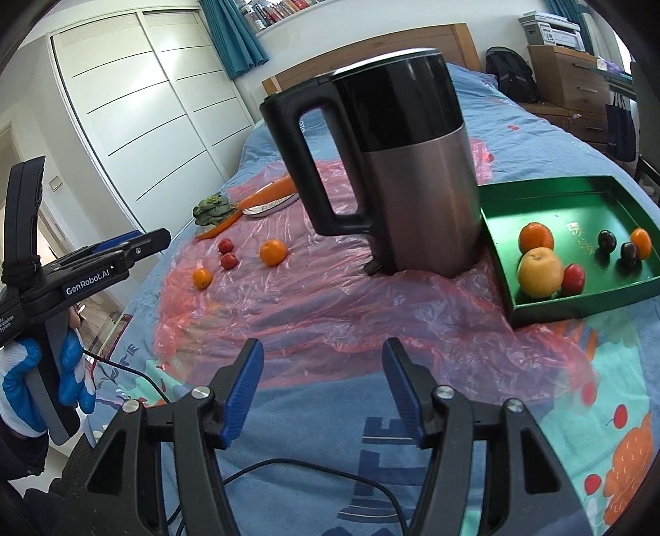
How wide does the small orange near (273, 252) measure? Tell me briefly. roughly 4.6 cm
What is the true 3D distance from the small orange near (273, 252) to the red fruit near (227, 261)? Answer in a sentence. My estimate is 11.6 cm.
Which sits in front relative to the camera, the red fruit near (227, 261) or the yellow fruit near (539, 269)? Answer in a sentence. The yellow fruit is the nearer one.
